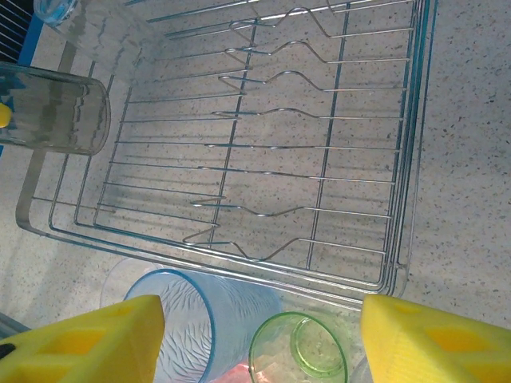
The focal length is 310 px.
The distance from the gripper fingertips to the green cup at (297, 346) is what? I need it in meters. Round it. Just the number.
0.23
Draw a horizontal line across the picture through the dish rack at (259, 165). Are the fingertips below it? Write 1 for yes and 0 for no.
1
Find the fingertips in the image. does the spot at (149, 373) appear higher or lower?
lower
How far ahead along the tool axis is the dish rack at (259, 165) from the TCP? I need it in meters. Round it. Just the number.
0.27
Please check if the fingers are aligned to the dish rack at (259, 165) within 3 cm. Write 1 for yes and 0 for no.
0
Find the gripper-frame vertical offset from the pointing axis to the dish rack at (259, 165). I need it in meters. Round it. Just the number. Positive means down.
0.06
